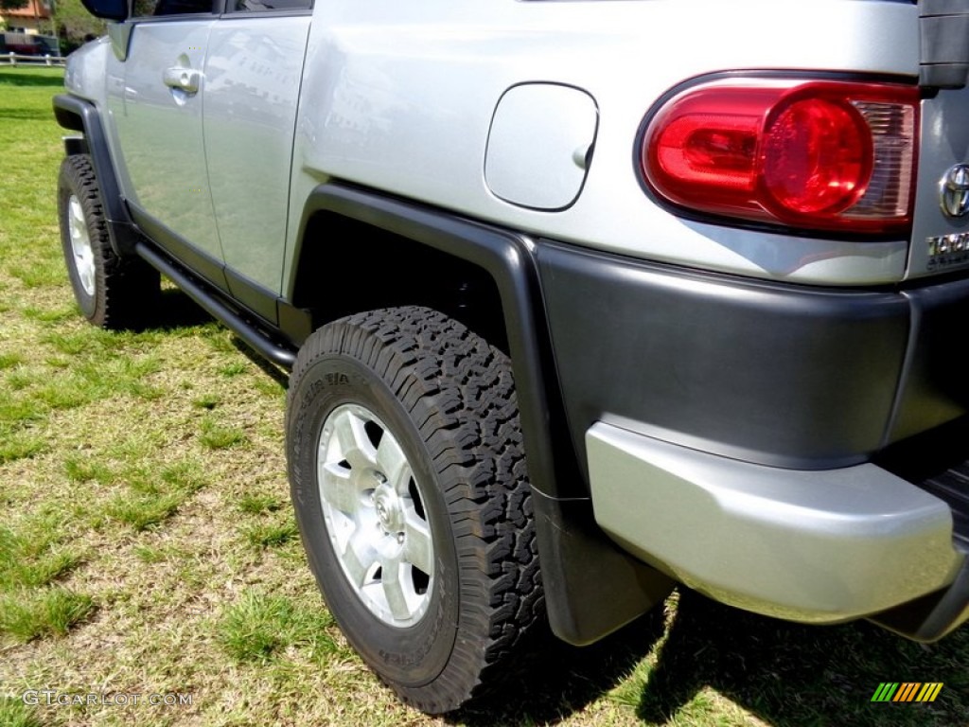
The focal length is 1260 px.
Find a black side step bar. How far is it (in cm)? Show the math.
Pixel: (220, 310)
Endpoints: (136, 243), (291, 365)
Size in pixels = √((291 - 136)² + (365 - 243)²) = 197 px
True size ≈ 50.6 cm
Depth = focal length × true size / size in pixels = 1260 × 50.6 / 197 = 323.6 cm
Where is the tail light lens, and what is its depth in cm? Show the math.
Pixel: (788, 153)
Endpoints: (643, 146), (914, 159)
Size in pixels = √((914 - 643)² + (159 - 146)²) = 271 px
True size ≈ 38.6 cm
Depth = focal length × true size / size in pixels = 1260 × 38.6 / 271 = 179.5 cm
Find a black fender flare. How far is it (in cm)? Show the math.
Pixel: (552, 452)
Endpoints: (419, 204), (625, 619)
Size in pixels = √((625 - 419)² + (619 - 204)²) = 463 px
True size ≈ 75.2 cm
Depth = focal length × true size / size in pixels = 1260 × 75.2 / 463 = 204.6 cm
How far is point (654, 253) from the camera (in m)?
1.862
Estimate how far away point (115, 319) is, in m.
4.255
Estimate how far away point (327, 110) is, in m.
2.398
